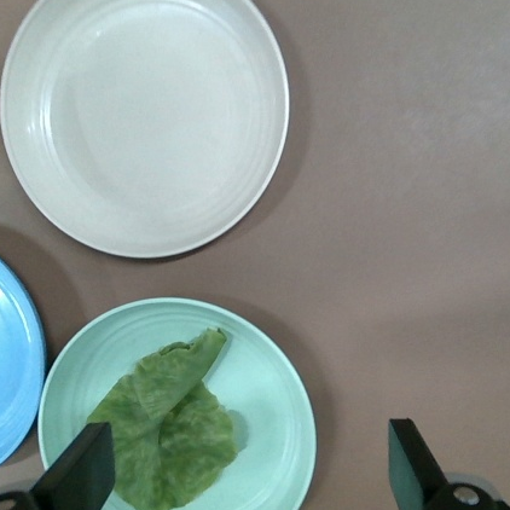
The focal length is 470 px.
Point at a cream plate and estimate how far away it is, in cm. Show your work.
Pixel: (144, 82)
Edge pixels: (0, 111), (288, 111)
Span in pixels = 288 − 0 = 288 px
True span ≈ 19.5 cm
Depth = focal length × true span / span in pixels = 470 × 19.5 / 288 = 31.8 cm
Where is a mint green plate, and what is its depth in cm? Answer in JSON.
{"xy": [254, 499], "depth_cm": 33.8}
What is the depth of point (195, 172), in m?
0.33
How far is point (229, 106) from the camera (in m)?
0.32
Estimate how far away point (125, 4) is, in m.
0.32
